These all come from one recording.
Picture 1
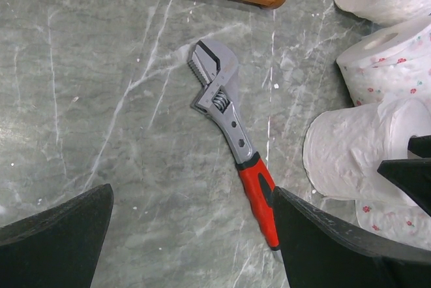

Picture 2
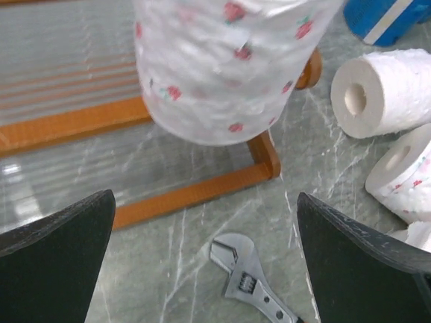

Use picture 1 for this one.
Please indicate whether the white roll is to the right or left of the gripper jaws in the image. right
